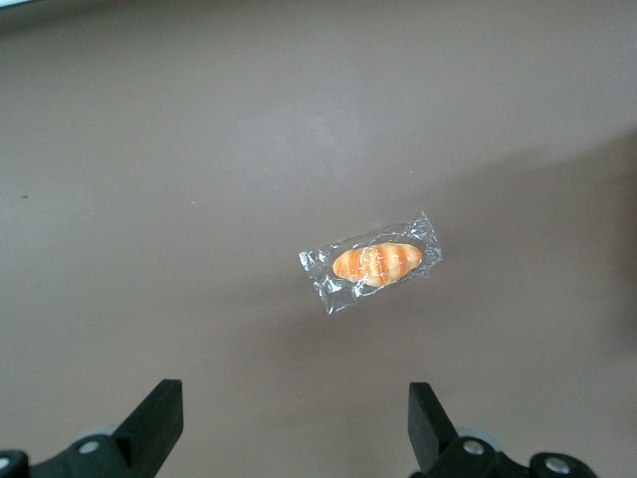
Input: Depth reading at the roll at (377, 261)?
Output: The roll at (377, 261) is at a depth of 579 mm.
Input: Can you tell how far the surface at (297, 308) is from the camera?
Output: In this image, the depth of the surface at (297, 308) is roughly 617 mm.
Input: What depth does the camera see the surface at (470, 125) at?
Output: The distance between the lens and the surface at (470, 125) is 571 mm.
